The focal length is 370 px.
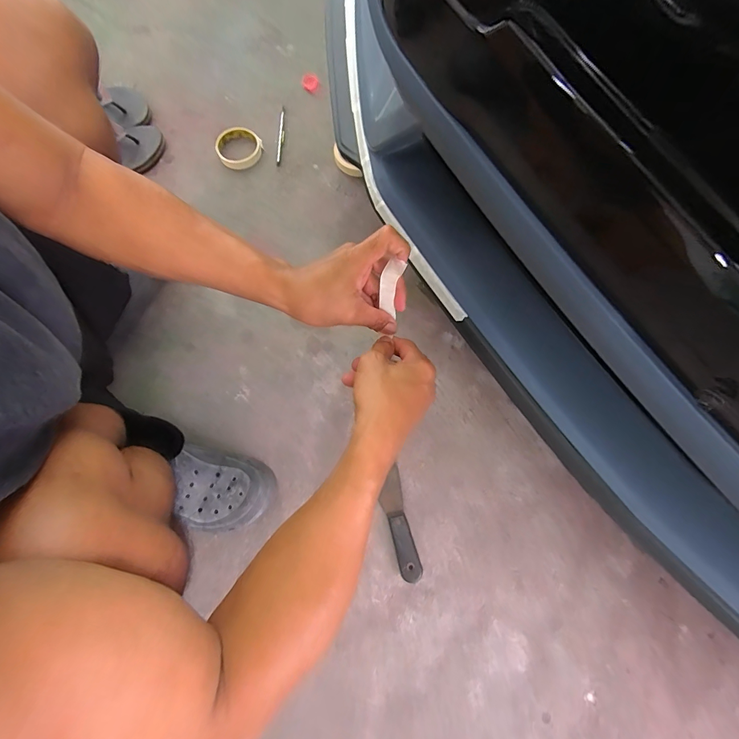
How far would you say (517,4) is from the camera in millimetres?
207

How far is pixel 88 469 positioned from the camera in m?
0.256

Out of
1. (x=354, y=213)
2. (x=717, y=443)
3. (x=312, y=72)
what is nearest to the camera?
(x=717, y=443)

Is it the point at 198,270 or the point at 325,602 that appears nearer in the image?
the point at 325,602

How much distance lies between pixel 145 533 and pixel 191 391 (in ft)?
1.399

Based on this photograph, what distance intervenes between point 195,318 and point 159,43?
68.0 centimetres

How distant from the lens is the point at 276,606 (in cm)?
24.9

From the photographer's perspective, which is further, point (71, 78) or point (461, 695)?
point (461, 695)

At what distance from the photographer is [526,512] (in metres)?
0.590

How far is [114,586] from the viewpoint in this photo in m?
0.193

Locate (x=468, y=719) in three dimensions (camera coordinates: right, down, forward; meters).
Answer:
(0.140, 0.493, 0.523)

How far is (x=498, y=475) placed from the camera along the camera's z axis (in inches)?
23.73

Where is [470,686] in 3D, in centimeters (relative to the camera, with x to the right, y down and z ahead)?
(14.5, 45.5, 53.3)

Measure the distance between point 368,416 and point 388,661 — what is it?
44.0cm

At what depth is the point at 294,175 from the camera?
0.745 m

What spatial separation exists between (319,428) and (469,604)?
0.352 meters

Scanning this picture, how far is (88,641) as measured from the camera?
0.550ft

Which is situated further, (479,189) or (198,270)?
(198,270)

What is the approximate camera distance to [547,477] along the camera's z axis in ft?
1.982

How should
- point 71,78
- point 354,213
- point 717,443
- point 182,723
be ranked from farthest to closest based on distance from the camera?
point 354,213 → point 71,78 → point 717,443 → point 182,723

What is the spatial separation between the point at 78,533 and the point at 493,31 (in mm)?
373

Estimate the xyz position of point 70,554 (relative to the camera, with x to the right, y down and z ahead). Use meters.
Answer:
(-0.158, 0.098, 0.197)

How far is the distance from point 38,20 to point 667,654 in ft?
3.489
